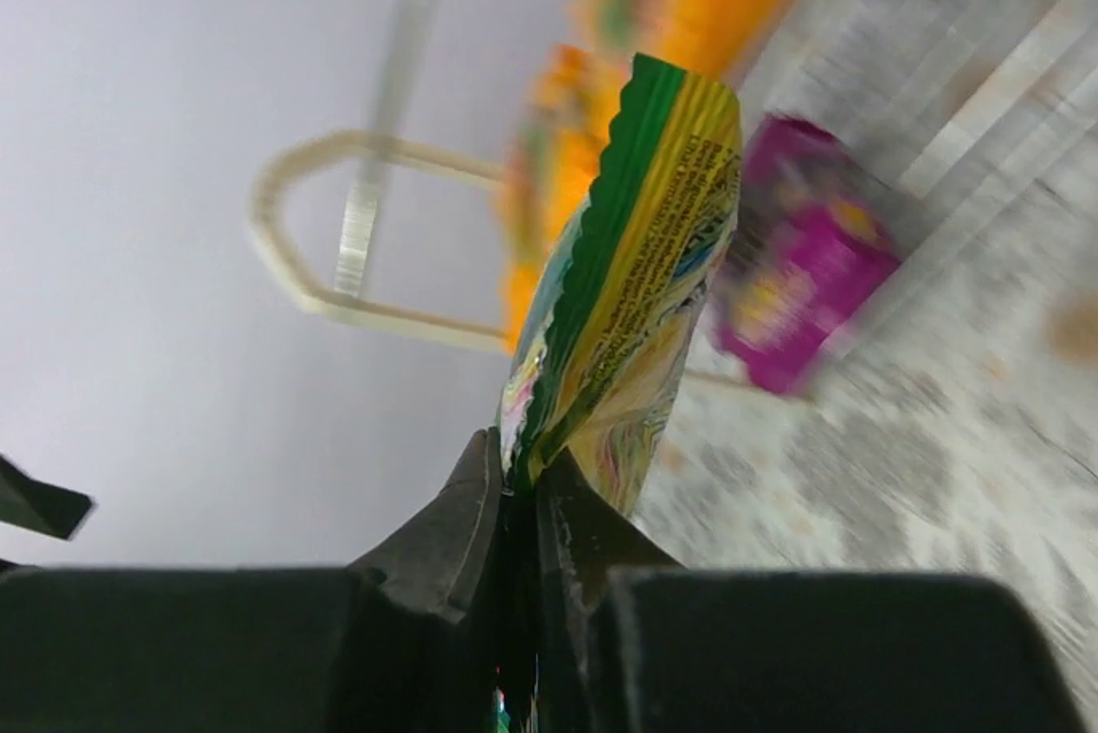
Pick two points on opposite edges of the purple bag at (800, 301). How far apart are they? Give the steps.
Actual size ≈ 18.2 cm
Edge pixels: (778, 394), (838, 142)
Apparent size = sqrt((838 - 778)^2 + (394 - 142)^2) = 259 px
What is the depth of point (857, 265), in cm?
41.6
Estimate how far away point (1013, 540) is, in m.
0.360
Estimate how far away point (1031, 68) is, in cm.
40.3
